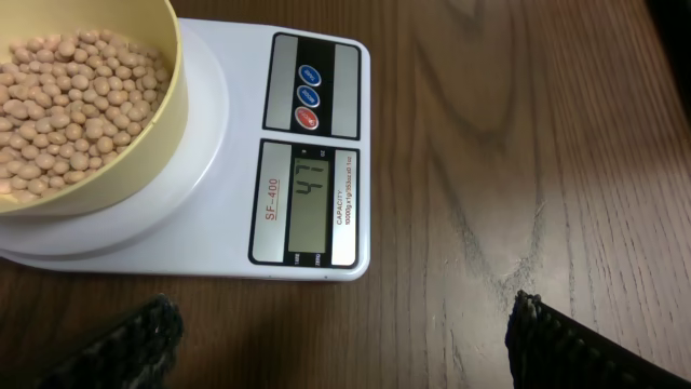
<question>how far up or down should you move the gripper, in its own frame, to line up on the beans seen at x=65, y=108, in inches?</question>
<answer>up 1.5in</answer>
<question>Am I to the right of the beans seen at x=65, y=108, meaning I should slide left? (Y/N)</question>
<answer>Y</answer>
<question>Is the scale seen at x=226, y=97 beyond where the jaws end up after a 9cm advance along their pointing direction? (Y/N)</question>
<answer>Y</answer>
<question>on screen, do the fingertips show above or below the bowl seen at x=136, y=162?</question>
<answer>below</answer>
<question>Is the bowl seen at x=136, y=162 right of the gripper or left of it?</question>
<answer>left</answer>
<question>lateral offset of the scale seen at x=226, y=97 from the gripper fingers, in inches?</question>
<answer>left 2.5in</answer>
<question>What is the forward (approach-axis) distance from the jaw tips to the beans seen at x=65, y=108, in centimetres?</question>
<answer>8.9cm</answer>
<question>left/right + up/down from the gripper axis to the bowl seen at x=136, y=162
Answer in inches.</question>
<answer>left 3.2in / up 1.0in</answer>
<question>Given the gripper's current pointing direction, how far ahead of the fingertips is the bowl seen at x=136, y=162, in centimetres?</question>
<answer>5.4cm</answer>
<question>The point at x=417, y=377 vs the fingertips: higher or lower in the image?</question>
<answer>lower</answer>
